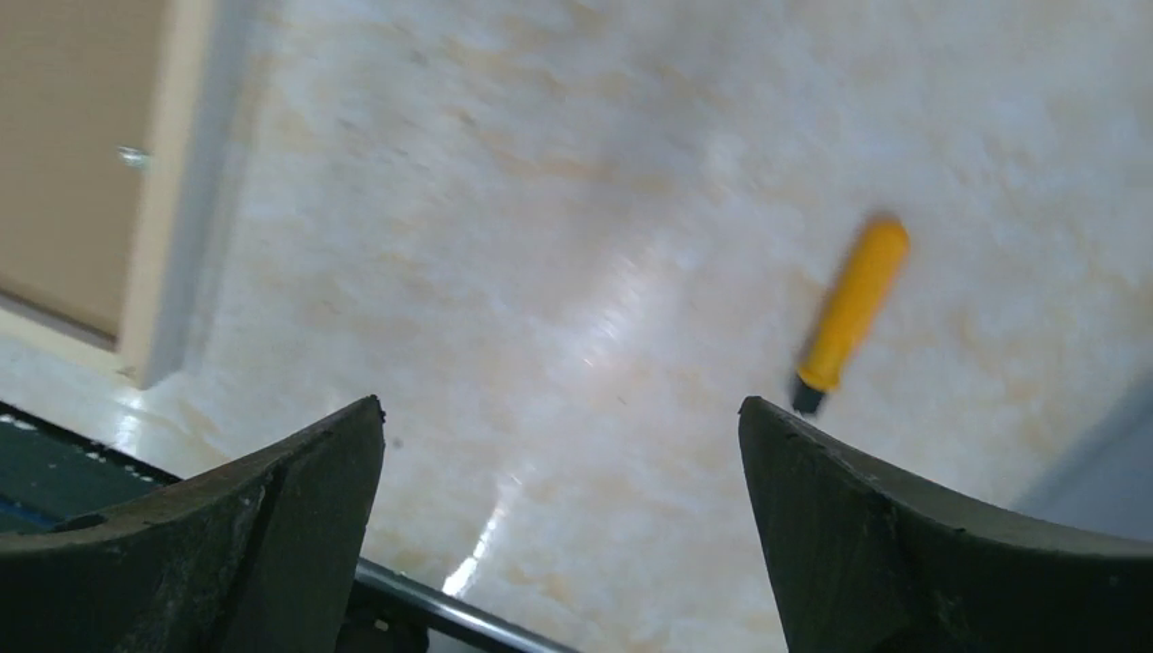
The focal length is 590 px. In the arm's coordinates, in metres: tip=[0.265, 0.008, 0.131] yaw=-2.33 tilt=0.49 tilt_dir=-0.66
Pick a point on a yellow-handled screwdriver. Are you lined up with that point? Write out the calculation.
Yellow-handled screwdriver: at (879, 252)
Where the gripper would land: (579, 277)
Error right in the picture ≈ 0.122 m
Error up in the picture ≈ 0.017 m
Picture right, in the arm's axes = (cos(yaw), sin(yaw)) = (cos(-2.33), sin(-2.33)) = (-0.688, -0.725)
Picture up, in the arm's axes = (-sin(yaw), cos(yaw)) = (0.725, -0.688)
Move = error right × picture right + error up × picture up = 0.122 × (-0.688, -0.725) + 0.017 × (0.725, -0.688) = (-0.072, -0.100) m
Target = tip + move = (0.265, 0.008) + (-0.072, -0.100) = (0.193, -0.092) m
Distance to move = √((-0.072)² + (-0.100)²) = 0.123 m
Lined up (within 0.02 m)? 0.123 ≥ 0.02, so no
